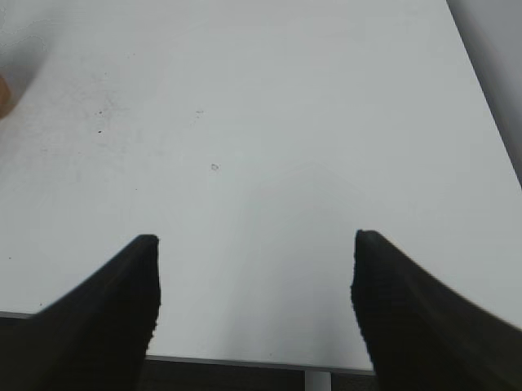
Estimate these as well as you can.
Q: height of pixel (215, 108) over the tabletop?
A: 0 inches
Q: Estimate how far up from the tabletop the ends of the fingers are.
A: 8 inches
